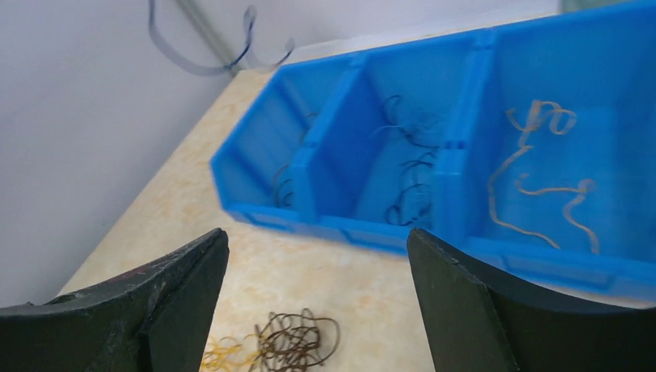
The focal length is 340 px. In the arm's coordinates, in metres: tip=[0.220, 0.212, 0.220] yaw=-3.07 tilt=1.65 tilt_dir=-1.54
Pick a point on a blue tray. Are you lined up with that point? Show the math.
Blue tray: at (470, 136)
Where the gripper would land if it went straight down: (427, 370)
Error right in the picture ≈ 0.092 m
Error up in the picture ≈ 0.135 m
Picture right, in the arm's axes = (cos(yaw), sin(yaw)) = (cos(-3.07), sin(-3.07)) = (-0.997, -0.072)
Picture up, in the arm's axes = (-sin(yaw), cos(yaw)) = (0.072, -0.997)
Move = error right × picture right + error up × picture up = 0.092 × (-0.997, -0.072) + 0.135 × (0.072, -0.997) = (-0.082, -0.141) m
Goal = tip + move = (0.220, 0.212) + (-0.082, -0.141) = (0.138, 0.071) m
Distance to move = √((-0.082)² + (-0.141)²) = 0.163 m
Lined up (within 0.02 m)? 0.163 ≥ 0.02, so no
